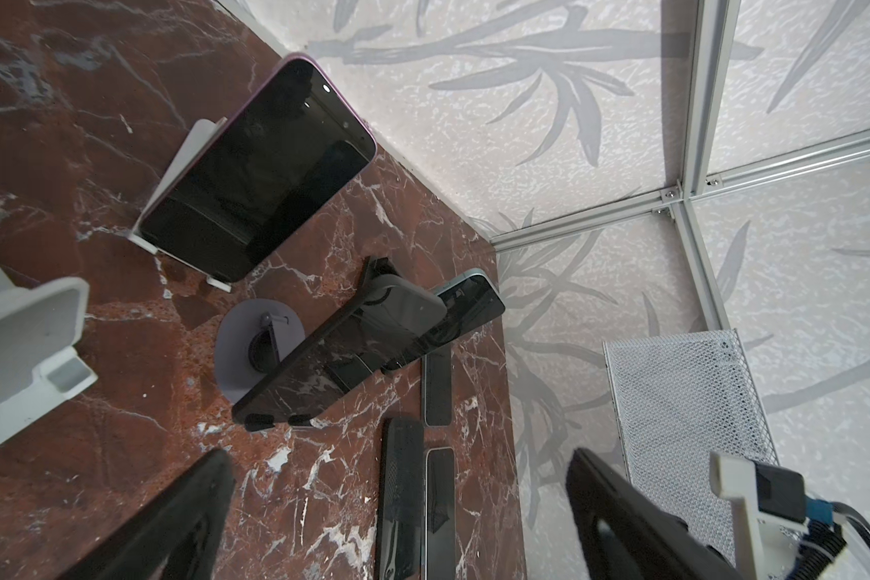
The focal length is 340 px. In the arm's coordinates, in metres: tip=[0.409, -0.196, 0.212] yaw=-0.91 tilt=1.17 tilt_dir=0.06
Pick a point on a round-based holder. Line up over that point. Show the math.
Round-based holder: at (252, 334)
Going straight down, the gripper lands at: (124, 451)
Offset right in the picture ≈ 0.066 m
Offset up in the picture ≈ 0.078 m
Picture right, in the arm's axes = (cos(yaw), sin(yaw)) = (cos(-0.91), sin(-0.91)) = (0.614, -0.790)
Picture up, in the arm's axes = (-sin(yaw), cos(yaw)) = (0.790, 0.614)
Move = offset right × picture right + offset up × picture up = 0.066 × (0.614, -0.790) + 0.078 × (0.790, 0.614) = (0.102, -0.004) m
New position = tip + move = (0.409, -0.196) + (0.102, -0.004) = (0.511, -0.200) m
Distance to move = √(0.102² + (-0.004)²) = 0.102 m
Lined up before moving (within 0.02 m)? 0.102 ≥ 0.02, so no
